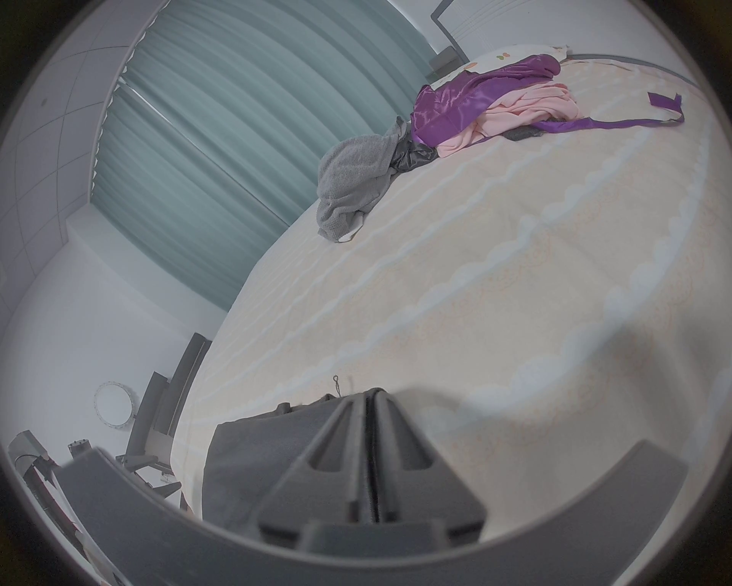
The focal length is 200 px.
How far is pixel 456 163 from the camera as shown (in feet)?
0.756

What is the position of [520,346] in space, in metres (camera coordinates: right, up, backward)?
(0.077, -0.026, -0.081)

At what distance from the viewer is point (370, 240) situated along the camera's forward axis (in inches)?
10.20

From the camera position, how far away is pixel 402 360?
126 millimetres

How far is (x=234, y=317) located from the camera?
736mm

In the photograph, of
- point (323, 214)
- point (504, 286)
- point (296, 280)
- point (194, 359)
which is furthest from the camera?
point (194, 359)

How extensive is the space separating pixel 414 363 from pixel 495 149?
0.270 metres

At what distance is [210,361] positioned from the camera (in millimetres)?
650

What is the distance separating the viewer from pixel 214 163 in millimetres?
1136

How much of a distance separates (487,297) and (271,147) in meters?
1.641

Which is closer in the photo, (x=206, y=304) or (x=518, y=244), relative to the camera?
(x=518, y=244)

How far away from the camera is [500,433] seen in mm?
66

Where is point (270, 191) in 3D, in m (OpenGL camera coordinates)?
(-0.750, 0.801, -1.358)

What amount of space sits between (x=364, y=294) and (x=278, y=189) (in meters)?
1.564

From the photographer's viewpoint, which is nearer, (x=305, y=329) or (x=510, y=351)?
(x=510, y=351)

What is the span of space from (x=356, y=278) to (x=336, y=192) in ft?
0.582

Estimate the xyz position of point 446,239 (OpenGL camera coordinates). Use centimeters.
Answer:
(7.0, 4.7, -16.2)

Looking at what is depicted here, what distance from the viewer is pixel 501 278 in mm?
108

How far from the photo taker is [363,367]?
0.476 ft

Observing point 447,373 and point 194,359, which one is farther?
point 194,359

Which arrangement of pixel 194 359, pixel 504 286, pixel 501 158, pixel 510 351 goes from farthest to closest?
pixel 194 359 > pixel 501 158 > pixel 504 286 > pixel 510 351

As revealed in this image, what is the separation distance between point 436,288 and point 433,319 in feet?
0.082

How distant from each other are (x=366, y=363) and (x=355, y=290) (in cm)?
8.9
